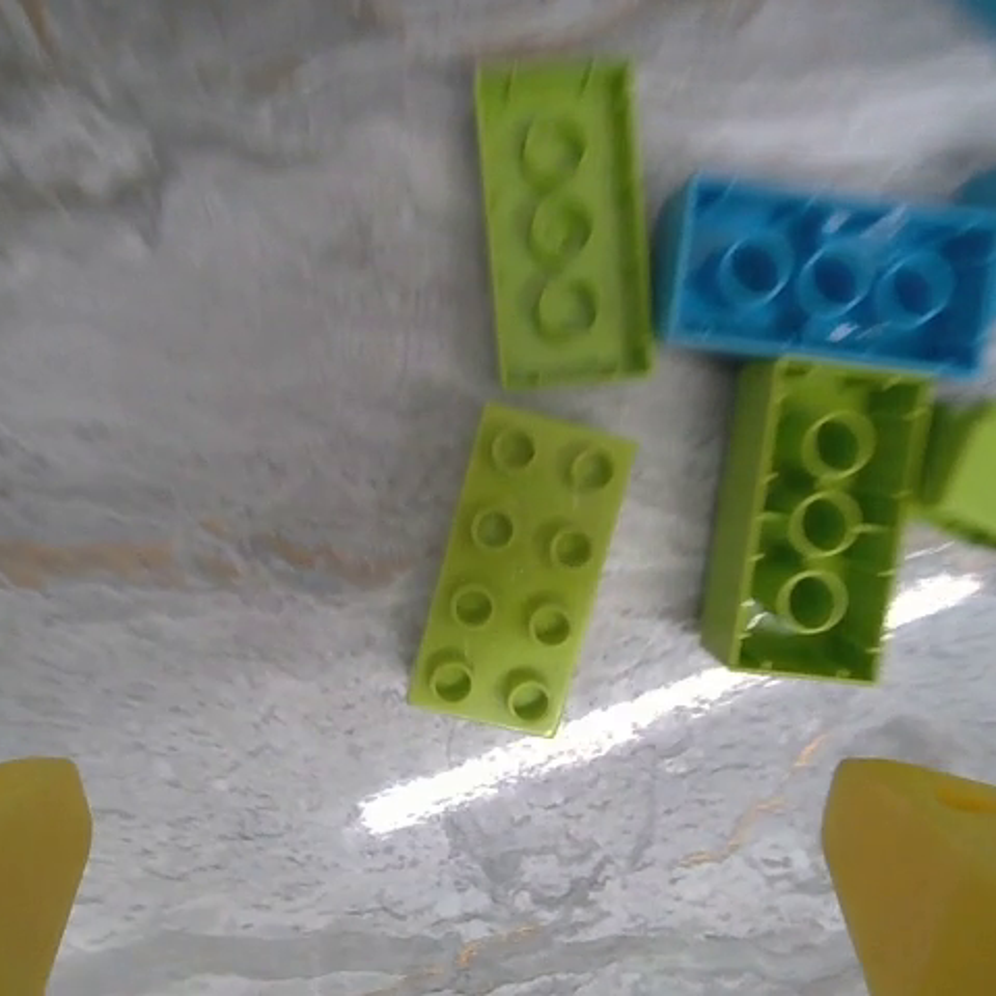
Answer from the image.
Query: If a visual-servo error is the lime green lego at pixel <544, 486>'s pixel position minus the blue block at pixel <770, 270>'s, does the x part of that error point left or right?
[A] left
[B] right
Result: [A]
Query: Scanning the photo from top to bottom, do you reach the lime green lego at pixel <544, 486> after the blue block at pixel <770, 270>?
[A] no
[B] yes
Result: [B]
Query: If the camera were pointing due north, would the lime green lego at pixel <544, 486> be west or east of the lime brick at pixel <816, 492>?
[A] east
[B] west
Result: [B]
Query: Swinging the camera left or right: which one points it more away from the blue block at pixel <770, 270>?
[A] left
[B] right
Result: [A]
